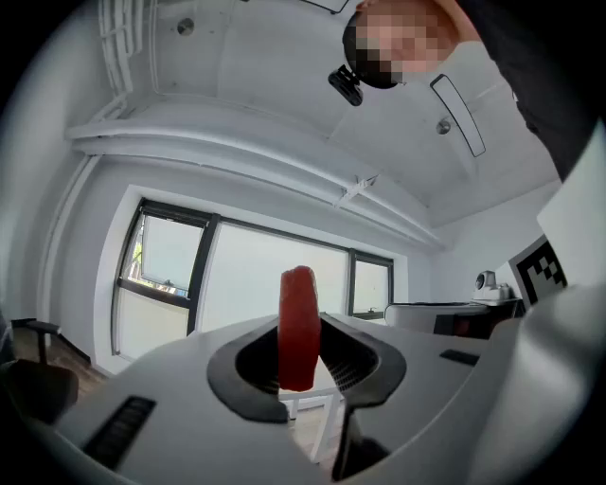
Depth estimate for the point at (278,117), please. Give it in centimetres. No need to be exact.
around 148 centimetres
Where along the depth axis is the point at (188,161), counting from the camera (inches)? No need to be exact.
around 36 inches
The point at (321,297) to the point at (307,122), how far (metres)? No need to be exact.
around 2.21 metres
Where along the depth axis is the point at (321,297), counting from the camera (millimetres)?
around 1636 millimetres
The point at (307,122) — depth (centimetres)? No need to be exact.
around 152 centimetres
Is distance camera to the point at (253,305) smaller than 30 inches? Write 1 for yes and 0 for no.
0
